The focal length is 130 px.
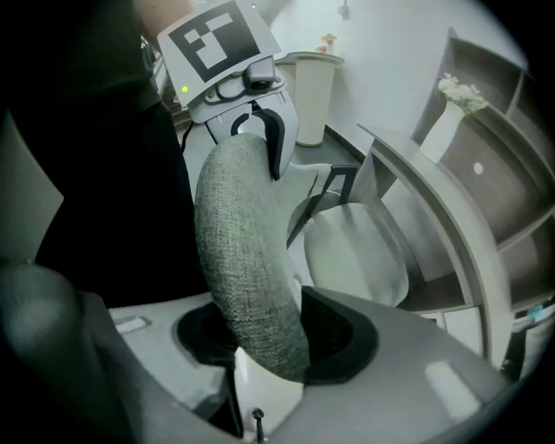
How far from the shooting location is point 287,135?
145 millimetres

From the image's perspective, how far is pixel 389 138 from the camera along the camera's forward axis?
1.155 ft

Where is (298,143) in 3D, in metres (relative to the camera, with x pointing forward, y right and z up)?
(1.177, 0.206, 0.763)

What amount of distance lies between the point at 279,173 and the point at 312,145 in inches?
48.25

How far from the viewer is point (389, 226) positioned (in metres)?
0.656

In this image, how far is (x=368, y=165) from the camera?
0.507 meters

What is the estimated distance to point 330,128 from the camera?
4.083 feet

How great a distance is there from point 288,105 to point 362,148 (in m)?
1.206

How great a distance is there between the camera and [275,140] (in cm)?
15.4

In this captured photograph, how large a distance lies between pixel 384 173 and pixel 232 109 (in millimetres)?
802

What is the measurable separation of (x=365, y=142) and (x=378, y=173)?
56.4 centimetres

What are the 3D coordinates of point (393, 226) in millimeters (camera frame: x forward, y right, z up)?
(655, 713, -38)

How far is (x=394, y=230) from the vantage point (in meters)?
0.644

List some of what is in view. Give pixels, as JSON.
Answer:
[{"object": "desk", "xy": [434, 199]}, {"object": "backrest", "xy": [247, 260]}]

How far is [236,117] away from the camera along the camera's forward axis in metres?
0.112
